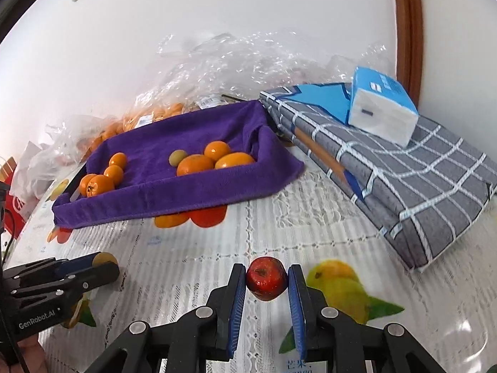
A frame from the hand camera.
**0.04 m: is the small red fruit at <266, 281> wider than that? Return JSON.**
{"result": false}

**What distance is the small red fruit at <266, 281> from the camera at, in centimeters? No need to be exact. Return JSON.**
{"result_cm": 11}

